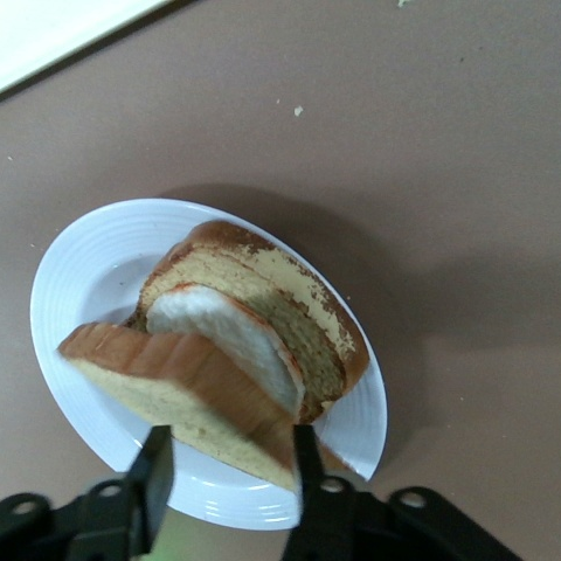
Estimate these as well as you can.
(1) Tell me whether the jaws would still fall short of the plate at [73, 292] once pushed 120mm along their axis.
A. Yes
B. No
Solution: B.
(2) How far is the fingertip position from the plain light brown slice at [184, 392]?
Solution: 3.0cm
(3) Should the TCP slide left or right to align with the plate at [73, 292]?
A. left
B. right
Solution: A.
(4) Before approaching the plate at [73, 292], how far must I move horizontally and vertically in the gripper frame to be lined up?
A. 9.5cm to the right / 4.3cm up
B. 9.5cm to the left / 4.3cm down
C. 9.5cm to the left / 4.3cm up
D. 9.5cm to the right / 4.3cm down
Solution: C.
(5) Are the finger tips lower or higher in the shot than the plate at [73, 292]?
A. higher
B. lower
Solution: B.
